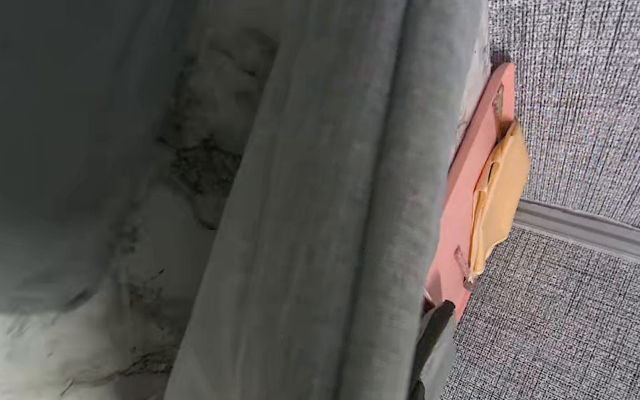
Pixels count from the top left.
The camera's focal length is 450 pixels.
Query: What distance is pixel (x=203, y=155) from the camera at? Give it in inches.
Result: 8.0 inches
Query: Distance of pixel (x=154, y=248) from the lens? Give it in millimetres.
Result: 189 millimetres
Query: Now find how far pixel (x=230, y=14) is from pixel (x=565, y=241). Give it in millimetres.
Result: 822 millimetres
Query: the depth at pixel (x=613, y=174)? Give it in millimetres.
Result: 729 millimetres
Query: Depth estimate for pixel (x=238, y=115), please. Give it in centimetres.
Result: 21.7 centimetres
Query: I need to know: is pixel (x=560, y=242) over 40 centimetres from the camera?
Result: yes
